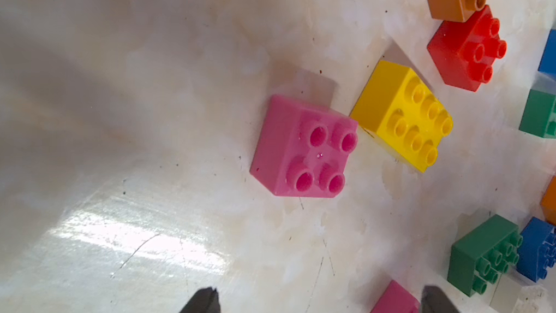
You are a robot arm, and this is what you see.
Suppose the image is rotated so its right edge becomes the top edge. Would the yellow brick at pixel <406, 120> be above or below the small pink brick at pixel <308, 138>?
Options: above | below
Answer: above
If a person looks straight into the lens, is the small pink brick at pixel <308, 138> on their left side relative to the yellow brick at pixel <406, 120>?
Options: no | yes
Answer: no
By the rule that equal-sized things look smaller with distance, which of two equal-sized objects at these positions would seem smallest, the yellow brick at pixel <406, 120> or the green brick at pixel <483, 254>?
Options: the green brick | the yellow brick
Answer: the green brick
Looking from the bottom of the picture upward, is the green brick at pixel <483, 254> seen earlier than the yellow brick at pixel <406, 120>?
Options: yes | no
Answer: yes
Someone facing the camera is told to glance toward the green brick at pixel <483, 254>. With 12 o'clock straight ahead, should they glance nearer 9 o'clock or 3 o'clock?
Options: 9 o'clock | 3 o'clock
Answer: 9 o'clock
